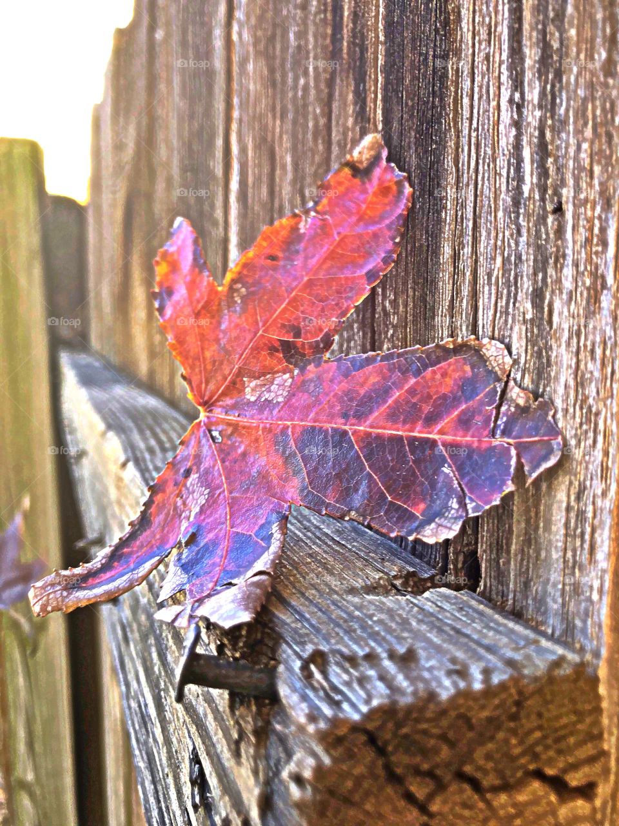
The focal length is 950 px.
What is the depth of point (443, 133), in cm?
19.2
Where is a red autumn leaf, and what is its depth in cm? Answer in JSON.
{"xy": [311, 408], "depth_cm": 19.2}
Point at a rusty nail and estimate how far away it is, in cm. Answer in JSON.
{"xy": [220, 672], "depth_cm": 14.9}
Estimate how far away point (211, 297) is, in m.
0.205
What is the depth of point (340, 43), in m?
0.234
